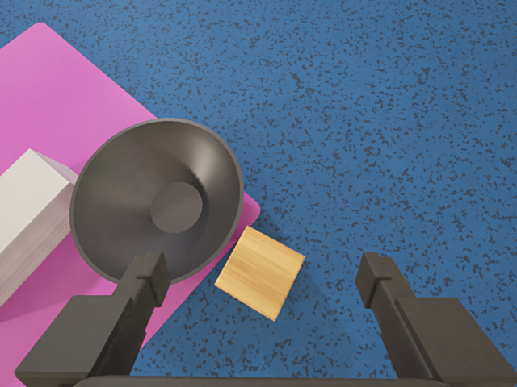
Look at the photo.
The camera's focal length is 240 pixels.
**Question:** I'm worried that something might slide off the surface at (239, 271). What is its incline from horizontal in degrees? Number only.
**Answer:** 0

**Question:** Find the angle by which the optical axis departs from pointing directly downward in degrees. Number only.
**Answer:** 17

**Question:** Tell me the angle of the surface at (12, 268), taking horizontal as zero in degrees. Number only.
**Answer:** 90

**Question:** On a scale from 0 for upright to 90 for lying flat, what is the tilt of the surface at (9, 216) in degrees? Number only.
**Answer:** 90

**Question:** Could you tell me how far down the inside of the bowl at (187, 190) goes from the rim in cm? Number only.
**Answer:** 4

